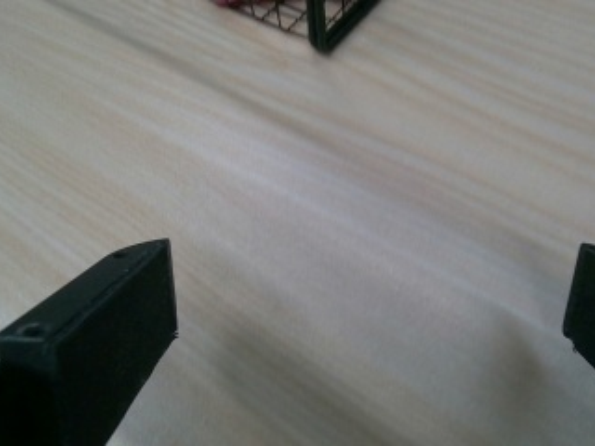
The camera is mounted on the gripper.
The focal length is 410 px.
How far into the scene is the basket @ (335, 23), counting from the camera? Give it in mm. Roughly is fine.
160 mm
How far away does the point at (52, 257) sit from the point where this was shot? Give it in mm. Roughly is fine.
127 mm
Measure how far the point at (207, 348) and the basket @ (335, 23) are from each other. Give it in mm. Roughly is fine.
130 mm
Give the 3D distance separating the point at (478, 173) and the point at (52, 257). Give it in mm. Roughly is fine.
135 mm
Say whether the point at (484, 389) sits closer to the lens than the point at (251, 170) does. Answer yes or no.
yes
